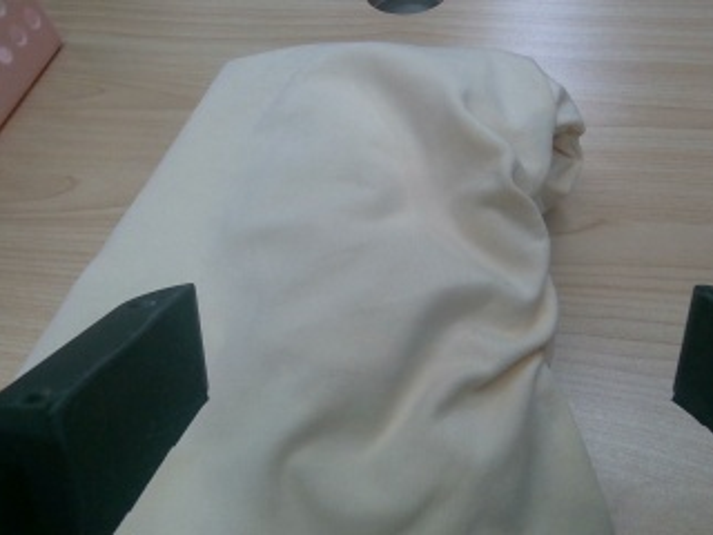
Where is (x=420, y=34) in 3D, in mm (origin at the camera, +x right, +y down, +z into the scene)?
(35, -126, 260)

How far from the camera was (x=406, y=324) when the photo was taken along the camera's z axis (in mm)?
127

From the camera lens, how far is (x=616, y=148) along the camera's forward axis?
0.202 meters

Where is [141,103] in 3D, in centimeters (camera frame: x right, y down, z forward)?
(-11.0, -8.4, 25.8)

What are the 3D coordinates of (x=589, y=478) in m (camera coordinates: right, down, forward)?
(0.063, 0.057, 0.125)

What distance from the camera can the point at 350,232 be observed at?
0.477ft

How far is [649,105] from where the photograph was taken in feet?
0.698

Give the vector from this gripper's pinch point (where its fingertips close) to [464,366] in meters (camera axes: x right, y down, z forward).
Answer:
(0.010, 0.020, 0.014)

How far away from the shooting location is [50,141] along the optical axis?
252mm

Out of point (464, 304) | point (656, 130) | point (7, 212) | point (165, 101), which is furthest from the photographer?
point (165, 101)

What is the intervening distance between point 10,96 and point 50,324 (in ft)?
0.482

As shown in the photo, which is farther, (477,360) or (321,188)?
(321,188)

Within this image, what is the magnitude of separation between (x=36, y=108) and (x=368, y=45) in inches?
7.47

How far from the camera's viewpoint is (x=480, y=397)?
123 mm

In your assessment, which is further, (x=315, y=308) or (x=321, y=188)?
(x=321, y=188)

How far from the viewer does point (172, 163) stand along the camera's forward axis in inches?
8.23

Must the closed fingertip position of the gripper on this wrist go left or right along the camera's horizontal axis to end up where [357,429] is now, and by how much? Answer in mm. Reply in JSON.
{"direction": "left", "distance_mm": 18}

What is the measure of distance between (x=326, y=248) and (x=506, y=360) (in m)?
0.060

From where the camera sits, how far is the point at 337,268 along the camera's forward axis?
13.8cm

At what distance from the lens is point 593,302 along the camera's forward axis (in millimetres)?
167

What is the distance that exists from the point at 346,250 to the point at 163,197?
0.097 metres

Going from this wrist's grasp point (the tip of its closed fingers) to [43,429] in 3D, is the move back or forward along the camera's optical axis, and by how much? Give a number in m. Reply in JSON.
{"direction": "back", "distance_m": 0.053}

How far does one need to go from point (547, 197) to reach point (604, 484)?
0.099 meters

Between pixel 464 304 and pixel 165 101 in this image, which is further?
pixel 165 101

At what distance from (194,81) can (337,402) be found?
0.211m

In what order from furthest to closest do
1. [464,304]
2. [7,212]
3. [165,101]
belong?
[165,101] → [7,212] → [464,304]

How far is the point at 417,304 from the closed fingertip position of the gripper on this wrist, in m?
0.019
